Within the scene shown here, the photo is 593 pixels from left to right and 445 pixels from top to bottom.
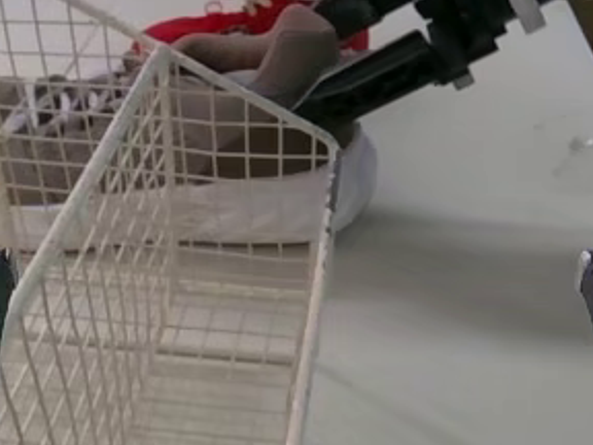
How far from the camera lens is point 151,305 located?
1.195 feet

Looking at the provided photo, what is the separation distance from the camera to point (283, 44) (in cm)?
38.7

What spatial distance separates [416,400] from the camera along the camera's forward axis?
34.9cm

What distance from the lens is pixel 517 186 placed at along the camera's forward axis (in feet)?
1.581

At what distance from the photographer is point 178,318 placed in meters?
0.379

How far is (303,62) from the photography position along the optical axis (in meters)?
0.387

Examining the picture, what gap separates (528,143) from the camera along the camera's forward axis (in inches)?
20.54

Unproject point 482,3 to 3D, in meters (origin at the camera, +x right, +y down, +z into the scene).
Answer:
(0.081, -0.096, 0.363)

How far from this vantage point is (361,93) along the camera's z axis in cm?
38.0

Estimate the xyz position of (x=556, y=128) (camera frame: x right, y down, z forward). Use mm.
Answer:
(166, -60, 536)

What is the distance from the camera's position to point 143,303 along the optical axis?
1.174 feet
